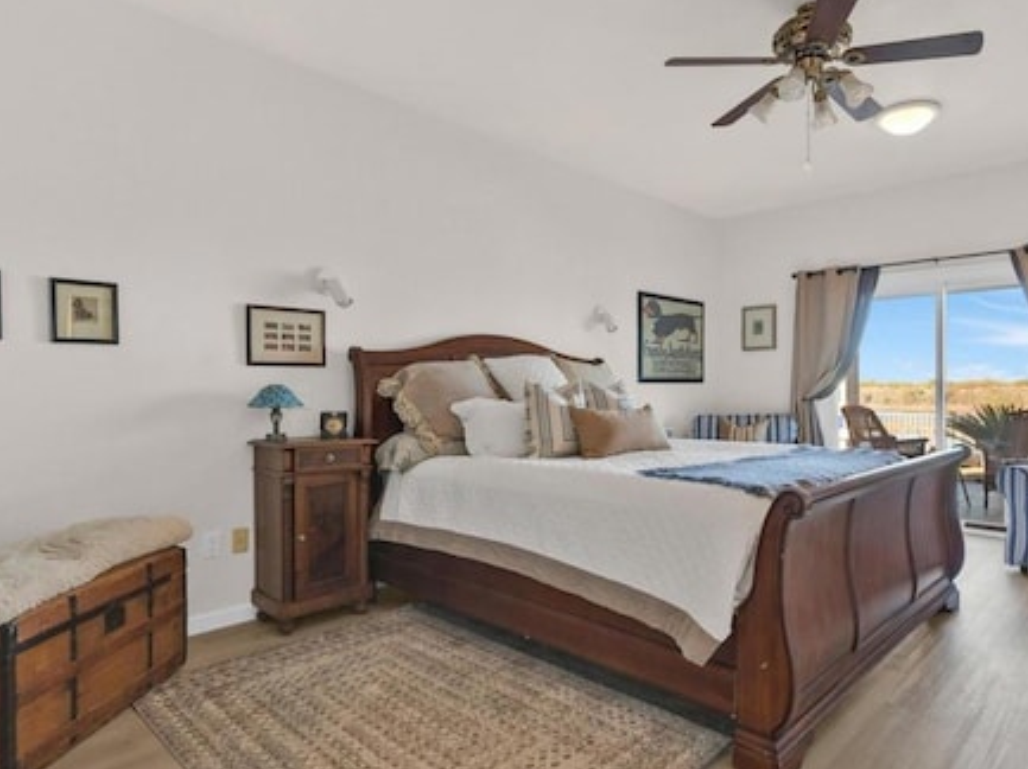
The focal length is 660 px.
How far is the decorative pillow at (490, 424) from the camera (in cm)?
324.6
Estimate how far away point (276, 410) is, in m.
2.932
